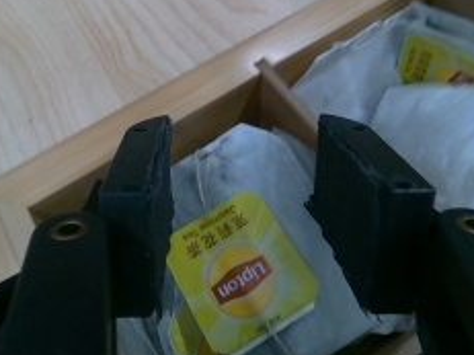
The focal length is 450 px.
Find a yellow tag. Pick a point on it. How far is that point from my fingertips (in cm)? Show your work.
Where the fingertips would meet: pixel (241, 144), depth ≈ 11.2 cm
Yellow tag: pixel (245, 278), depth ≈ 10.1 cm
Ahead = object depth − fingertip depth = 10.1 − 11.2 = -1.1 cm
Right of the fingertips ≈ 0.0 cm
Down from the fingertips ≈ 3.0 cm
Straight-line distance = √(ahead² + right² + down²) = √((-1.1)² + 0.0² + 3.0²) = 3.2 cm
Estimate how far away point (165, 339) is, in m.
0.104
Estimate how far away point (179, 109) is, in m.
0.112
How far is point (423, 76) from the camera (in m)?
0.132
